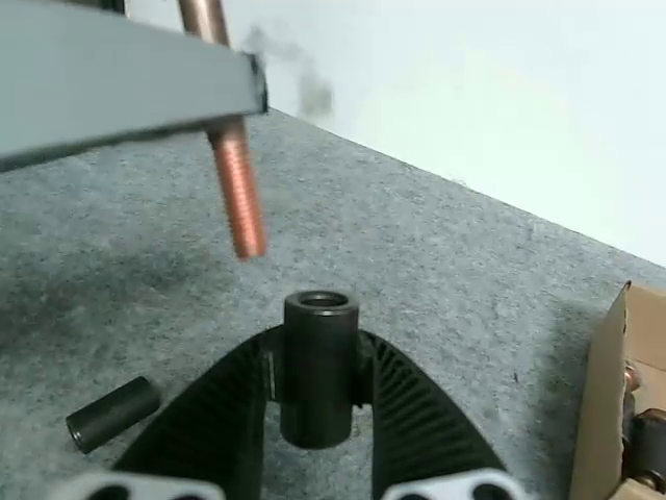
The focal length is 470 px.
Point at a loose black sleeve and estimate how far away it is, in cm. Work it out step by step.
Location: (112, 413)
Edge pixels: (105, 395), (125, 430)
Size in pixels = √((125 - 105)² + (430 - 395)²) = 40 px
Real size ≈ 1.7 cm
Distance = focal length · real size / size in pixels = 470 · 1.7 / 40 = 20.0 cm
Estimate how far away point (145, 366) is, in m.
0.239
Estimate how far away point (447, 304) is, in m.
0.318
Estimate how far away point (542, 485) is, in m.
0.221
